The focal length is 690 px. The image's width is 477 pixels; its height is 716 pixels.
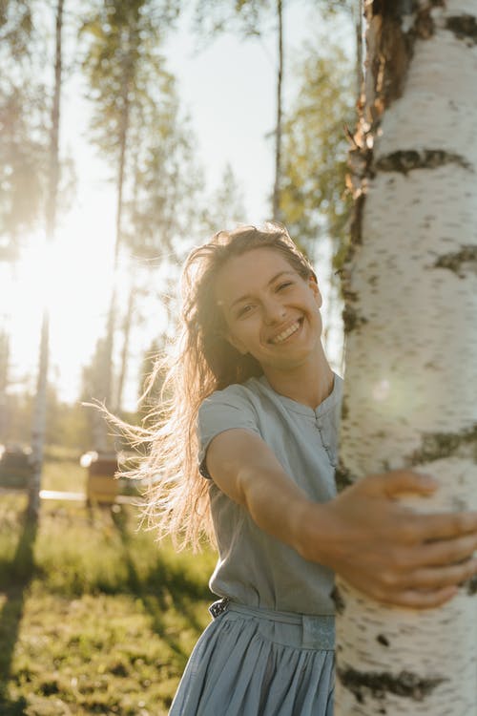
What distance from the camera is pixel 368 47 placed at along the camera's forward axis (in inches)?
47.1

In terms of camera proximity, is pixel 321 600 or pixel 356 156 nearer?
pixel 356 156

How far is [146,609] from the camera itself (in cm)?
609

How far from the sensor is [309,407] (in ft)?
6.71

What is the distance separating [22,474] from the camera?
1242 cm

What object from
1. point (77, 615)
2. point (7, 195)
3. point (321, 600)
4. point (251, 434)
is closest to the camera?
point (251, 434)

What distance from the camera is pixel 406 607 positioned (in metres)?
1.00

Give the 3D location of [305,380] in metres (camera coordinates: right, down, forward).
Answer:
(0.20, 0.07, 2.05)

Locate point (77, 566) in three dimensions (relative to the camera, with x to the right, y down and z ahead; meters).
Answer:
(-1.61, 2.09, 6.95)

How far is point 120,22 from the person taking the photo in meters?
9.35

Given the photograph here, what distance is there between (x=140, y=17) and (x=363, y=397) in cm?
1002

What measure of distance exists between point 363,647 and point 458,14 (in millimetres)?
988

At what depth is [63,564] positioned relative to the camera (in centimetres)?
702

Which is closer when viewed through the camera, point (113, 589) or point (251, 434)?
point (251, 434)

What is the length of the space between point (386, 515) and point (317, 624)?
1.02 meters

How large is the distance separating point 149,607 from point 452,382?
18.5 feet

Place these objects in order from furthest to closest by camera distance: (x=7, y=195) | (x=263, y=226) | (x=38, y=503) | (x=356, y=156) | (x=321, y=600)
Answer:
(x=7, y=195)
(x=38, y=503)
(x=263, y=226)
(x=321, y=600)
(x=356, y=156)

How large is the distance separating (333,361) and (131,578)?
1747cm

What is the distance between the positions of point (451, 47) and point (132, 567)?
6529mm

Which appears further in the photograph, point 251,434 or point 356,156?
point 251,434

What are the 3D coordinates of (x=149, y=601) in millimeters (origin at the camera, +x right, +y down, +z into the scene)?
(-806, 2201, 6258)

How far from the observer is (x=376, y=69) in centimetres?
116

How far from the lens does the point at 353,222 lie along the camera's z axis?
116 cm
